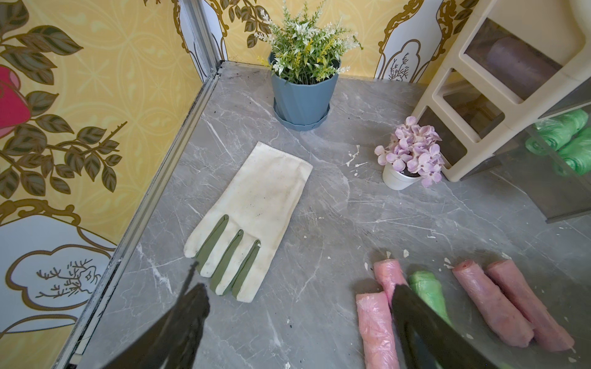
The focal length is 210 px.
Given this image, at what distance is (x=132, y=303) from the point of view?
303mm

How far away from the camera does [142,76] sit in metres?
0.391

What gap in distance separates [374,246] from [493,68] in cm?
30.5

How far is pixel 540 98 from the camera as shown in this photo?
0.249m

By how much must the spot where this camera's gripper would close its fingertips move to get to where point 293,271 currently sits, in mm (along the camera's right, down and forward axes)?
(-6, 87, 232)

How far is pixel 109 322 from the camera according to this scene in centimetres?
29.2

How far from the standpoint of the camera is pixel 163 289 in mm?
312

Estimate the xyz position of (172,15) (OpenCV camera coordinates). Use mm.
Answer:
(-271, -334, 449)

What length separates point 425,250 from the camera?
345 mm

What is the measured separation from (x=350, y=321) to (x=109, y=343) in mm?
334

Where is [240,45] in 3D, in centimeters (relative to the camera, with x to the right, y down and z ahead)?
(-15.6, -34.3, 56.7)

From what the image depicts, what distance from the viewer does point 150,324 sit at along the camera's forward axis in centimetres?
29.1

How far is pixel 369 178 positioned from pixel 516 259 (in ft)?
0.855

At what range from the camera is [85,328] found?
30.4 centimetres

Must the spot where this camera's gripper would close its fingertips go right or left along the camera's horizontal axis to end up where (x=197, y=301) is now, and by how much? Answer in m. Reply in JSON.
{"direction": "left", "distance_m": 0.042}

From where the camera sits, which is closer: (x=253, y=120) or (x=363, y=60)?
(x=253, y=120)

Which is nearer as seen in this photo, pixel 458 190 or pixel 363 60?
pixel 458 190

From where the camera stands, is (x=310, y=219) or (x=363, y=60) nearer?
(x=310, y=219)

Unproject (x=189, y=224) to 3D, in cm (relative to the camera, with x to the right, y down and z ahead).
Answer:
(-18.9, 7.4, 36.0)

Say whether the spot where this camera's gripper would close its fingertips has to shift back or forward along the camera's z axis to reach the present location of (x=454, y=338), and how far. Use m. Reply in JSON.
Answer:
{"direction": "back", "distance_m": 0.030}

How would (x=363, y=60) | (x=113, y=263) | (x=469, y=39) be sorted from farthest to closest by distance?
(x=363, y=60), (x=113, y=263), (x=469, y=39)

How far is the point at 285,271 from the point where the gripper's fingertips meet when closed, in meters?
0.248

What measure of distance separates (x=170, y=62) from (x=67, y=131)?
0.832 ft

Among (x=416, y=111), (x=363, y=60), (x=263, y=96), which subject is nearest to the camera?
(x=416, y=111)

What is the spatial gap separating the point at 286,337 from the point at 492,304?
28.8 cm

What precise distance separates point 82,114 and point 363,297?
0.472 meters

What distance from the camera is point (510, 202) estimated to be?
1.274ft
